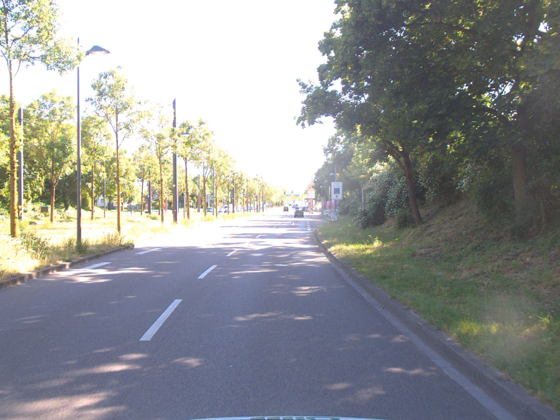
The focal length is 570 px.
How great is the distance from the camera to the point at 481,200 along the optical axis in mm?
14039

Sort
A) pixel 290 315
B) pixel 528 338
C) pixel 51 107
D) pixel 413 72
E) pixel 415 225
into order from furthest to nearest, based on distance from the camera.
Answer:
pixel 51 107, pixel 415 225, pixel 413 72, pixel 290 315, pixel 528 338

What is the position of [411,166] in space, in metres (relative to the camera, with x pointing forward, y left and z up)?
(24.37, -5.64, 1.78)

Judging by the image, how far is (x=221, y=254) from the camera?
19.2 meters

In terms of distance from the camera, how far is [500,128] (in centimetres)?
1160

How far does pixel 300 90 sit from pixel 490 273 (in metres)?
16.0

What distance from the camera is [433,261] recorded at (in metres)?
13.9

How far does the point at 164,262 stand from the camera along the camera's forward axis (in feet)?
52.8

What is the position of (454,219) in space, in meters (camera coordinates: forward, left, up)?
(20.64, -6.30, -0.32)

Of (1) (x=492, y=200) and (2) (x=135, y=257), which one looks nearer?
(1) (x=492, y=200)

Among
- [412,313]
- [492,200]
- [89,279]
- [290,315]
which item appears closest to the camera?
[412,313]

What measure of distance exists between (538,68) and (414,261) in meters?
5.67

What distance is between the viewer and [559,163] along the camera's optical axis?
12093 millimetres

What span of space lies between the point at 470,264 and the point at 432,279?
1.40 meters

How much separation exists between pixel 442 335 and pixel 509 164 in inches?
376

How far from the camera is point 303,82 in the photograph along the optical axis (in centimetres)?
2478

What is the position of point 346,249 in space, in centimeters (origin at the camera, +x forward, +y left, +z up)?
(1830, -215, -123)

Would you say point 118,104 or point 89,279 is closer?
point 89,279

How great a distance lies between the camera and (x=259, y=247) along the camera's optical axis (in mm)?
22719

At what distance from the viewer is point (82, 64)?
15031 mm

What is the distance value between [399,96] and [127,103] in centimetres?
1270

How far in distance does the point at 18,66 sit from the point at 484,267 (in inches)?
454

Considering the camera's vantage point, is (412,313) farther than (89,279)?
No
